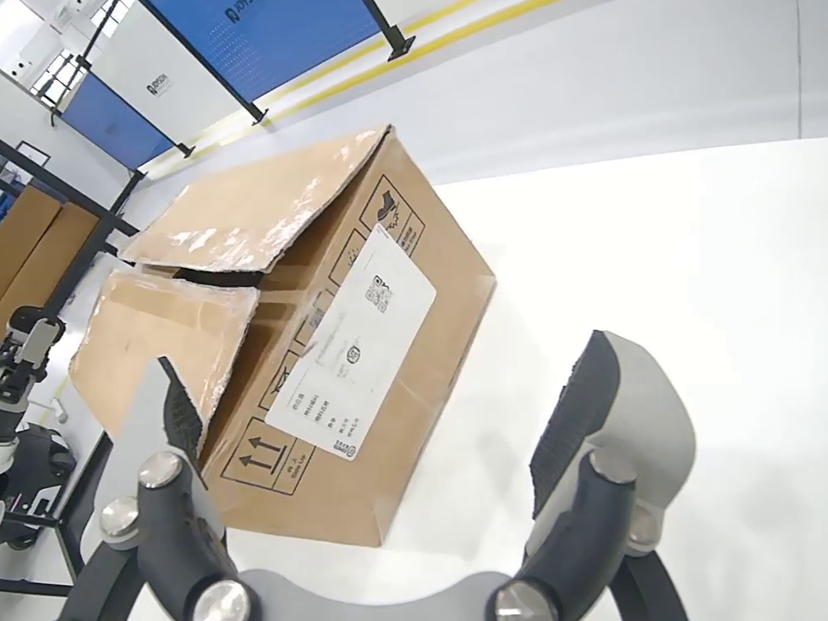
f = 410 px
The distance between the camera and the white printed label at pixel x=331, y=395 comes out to 0.233m.
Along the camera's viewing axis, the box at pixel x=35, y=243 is 0.705m out.
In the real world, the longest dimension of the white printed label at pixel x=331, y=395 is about 0.125m.
